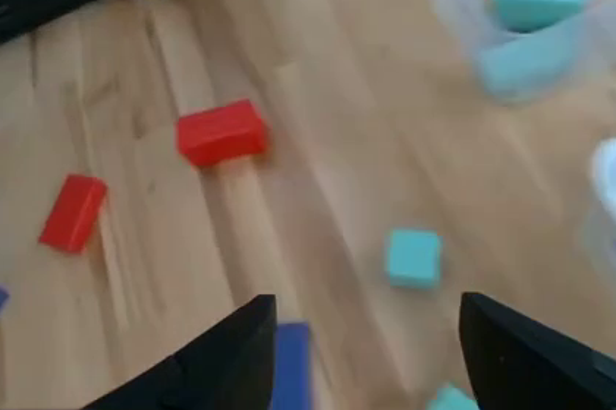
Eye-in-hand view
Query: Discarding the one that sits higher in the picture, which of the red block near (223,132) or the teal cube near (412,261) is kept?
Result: the teal cube
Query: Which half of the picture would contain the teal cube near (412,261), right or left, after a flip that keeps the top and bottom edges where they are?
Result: left
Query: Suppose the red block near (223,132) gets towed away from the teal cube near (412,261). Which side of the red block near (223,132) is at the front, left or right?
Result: left
